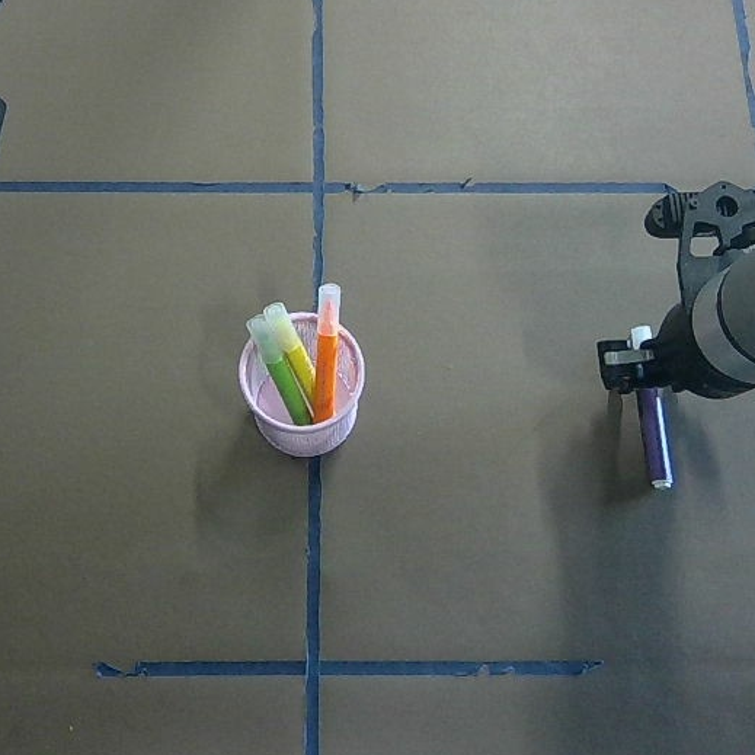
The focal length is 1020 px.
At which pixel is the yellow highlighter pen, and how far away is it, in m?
(288, 335), 0.750 m
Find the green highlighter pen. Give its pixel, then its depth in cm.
(261, 332), 73.6 cm
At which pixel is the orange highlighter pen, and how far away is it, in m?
(326, 326), 0.741 m
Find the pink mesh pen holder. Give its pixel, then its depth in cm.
(304, 325), 75.8 cm
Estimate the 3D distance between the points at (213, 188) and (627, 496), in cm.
43.3
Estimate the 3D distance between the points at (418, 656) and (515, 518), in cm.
12.9
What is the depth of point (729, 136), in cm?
92.7
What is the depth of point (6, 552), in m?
0.786
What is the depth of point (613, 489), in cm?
80.5
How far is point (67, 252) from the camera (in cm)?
87.3
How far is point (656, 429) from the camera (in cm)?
81.2
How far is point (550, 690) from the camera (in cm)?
75.3
